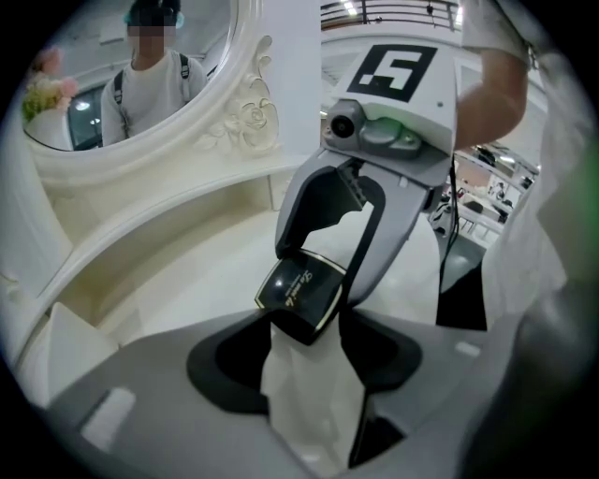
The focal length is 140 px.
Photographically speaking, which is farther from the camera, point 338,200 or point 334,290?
point 338,200

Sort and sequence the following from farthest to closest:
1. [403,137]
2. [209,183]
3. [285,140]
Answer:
1. [285,140]
2. [209,183]
3. [403,137]

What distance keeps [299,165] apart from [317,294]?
0.25 metres

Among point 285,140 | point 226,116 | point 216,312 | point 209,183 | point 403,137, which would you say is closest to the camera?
point 403,137

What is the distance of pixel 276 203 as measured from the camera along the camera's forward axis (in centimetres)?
27.7

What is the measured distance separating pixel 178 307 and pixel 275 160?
1.011 feet

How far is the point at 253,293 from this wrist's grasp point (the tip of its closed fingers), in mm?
69

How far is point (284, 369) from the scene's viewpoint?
0.09 meters

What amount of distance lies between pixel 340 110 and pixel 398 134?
5.2 cm

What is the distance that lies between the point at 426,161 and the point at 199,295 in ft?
0.83

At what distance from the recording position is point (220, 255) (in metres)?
0.18

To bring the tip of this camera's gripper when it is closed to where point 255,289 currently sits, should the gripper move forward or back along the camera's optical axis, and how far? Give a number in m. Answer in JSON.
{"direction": "forward", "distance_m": 0.035}

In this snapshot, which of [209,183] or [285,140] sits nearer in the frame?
[209,183]

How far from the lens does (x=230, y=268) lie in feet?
0.55

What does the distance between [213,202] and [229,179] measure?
11.8 centimetres

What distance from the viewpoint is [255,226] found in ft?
0.79

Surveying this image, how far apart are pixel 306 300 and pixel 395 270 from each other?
13.7 cm

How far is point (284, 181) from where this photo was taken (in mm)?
261

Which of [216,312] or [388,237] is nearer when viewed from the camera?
[388,237]

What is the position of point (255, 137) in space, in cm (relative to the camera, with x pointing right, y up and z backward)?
(-11.1, 24.0, -28.4)

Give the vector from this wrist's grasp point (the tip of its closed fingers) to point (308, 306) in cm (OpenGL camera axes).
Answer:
(-0.4, 0.3, 1.1)

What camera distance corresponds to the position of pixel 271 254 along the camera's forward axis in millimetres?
190

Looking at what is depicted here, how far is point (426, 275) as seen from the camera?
0.16 meters

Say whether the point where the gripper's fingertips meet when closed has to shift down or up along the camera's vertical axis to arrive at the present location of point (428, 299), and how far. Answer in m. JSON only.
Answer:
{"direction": "down", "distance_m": 0.021}

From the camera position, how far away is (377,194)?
0.10m

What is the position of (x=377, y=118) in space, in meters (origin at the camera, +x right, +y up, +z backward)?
(0.065, 0.106, -0.093)

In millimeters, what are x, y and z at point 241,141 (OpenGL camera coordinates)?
(-136, 218, -265)
